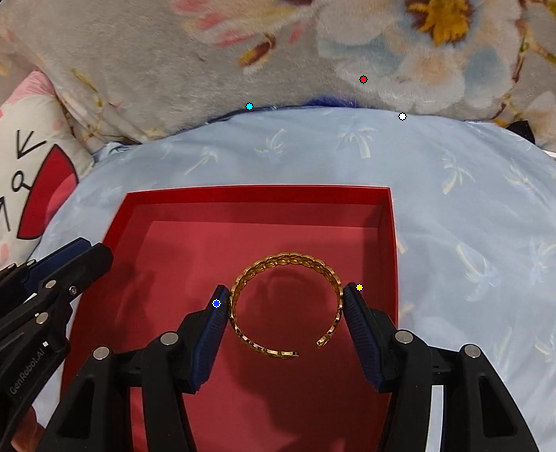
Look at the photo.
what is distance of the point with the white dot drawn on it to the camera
23.7 cm
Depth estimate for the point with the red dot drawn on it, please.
22.8 cm
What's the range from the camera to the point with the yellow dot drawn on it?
16.8 cm
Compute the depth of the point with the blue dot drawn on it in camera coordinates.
9.7 cm
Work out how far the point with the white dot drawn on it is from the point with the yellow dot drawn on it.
20.3 cm
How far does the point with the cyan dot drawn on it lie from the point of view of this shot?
30.4 cm
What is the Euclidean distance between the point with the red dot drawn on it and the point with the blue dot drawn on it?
26.5 cm
